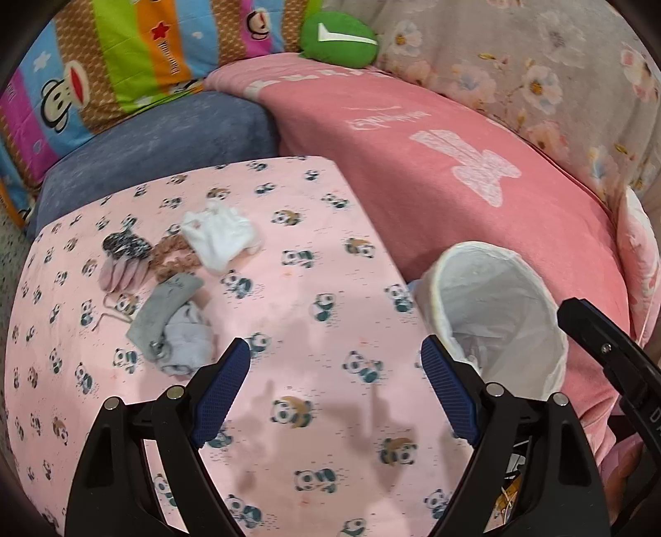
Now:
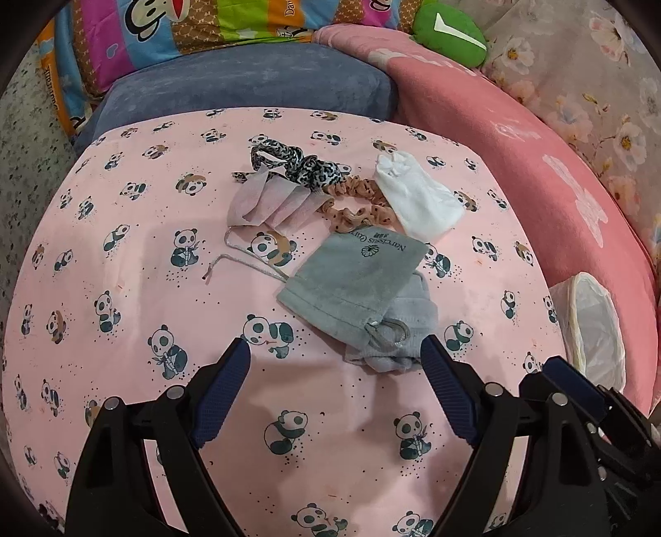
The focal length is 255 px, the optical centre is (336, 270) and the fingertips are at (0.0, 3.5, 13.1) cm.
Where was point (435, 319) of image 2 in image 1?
[201, 336]
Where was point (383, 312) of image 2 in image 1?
[158, 336]
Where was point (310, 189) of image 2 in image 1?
[139, 258]
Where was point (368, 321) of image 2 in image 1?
[150, 344]
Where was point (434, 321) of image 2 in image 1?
[197, 338]
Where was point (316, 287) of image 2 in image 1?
[141, 325]
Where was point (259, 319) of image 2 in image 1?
[121, 351]
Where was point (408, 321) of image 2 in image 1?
[173, 340]
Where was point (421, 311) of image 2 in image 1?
[182, 332]
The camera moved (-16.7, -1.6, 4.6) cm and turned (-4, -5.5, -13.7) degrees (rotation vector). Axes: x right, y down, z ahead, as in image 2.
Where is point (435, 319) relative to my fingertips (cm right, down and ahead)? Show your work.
In image 1: (201, 336)
Lens distortion: too large to triangulate
Depth by eye ~ 15.1 cm
Right of the camera ~ 6.3 cm
Down from the camera ~ 3.1 cm
Offset = (right, down, depth) - fingertips = (6.3, 3.1, 15.1) - (0.0, 3.5, 13.1) = (6.3, -0.4, 2.0) cm
Between the fingers? no
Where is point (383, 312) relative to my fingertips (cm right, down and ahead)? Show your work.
In image 1: (158, 336)
Lens distortion: too large to triangulate
Depth by eye ~ 14.2 cm
Right of the camera = (x - centre x) * depth / focal length = (383 - 336) * 14.2 / 255 = 2.6 cm
Down from the camera = (y - centre y) * depth / focal length = (312 - 270) * 14.2 / 255 = 2.3 cm
Offset = (right, down, depth) - fingertips = (2.6, 2.3, 14.2) - (0.0, 3.5, 13.1) = (2.6, -1.2, 1.1) cm
Between the fingers? maybe
